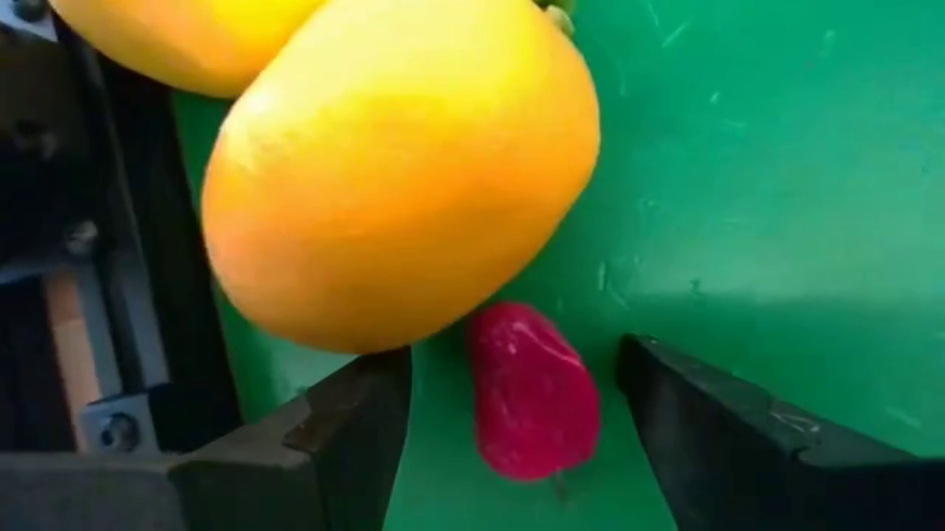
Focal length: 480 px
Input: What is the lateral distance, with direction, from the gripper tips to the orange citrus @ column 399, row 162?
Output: 0.8in to the left
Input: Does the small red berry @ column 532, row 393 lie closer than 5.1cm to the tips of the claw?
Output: Yes
